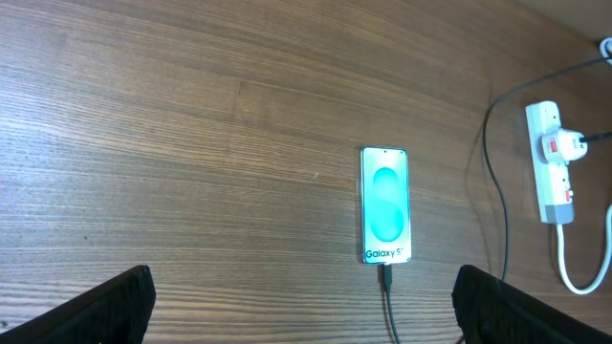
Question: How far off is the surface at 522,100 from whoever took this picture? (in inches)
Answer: The depth is 21.1 inches.

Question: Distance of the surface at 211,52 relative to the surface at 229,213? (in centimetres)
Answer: Roughly 17.8 centimetres in a straight line.

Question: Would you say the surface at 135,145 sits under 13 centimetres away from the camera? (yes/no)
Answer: No.

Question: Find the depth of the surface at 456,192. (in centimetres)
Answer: It's roughly 45.2 centimetres from the lens.

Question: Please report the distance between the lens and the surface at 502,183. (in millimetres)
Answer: Its depth is about 491 millimetres.

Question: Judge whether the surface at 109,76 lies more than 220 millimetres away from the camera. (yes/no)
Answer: Yes.

